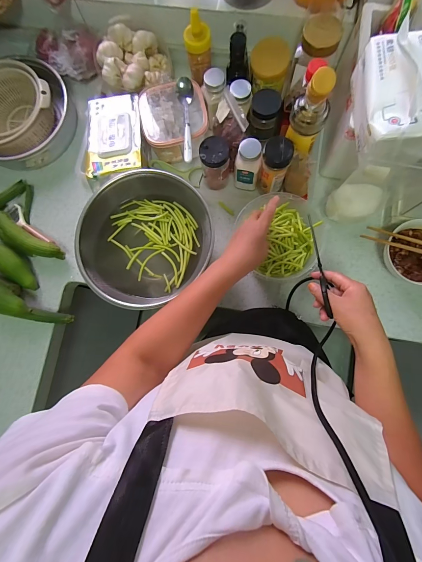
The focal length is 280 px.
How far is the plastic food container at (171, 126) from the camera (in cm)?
60.7
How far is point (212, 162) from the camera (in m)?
0.56
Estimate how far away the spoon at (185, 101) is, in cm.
55.5
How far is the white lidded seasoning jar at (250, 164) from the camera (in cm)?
57.5
